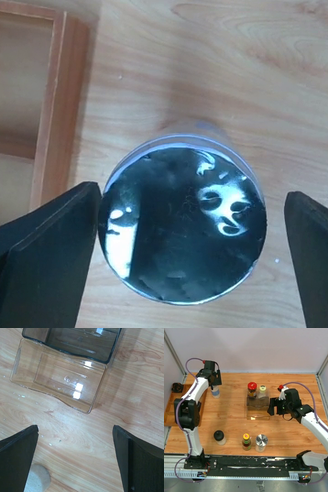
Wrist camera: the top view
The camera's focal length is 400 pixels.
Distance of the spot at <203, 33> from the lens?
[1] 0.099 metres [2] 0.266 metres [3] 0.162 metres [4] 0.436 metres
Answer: [2]
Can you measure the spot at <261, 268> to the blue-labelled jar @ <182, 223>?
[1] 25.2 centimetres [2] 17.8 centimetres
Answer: [2]
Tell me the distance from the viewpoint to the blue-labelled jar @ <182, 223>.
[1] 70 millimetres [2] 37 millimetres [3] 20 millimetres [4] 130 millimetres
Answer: [4]
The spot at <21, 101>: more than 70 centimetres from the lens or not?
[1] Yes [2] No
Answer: [2]
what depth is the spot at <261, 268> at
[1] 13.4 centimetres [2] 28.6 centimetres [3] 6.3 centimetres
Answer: [2]
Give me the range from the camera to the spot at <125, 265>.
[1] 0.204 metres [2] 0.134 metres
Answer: [2]
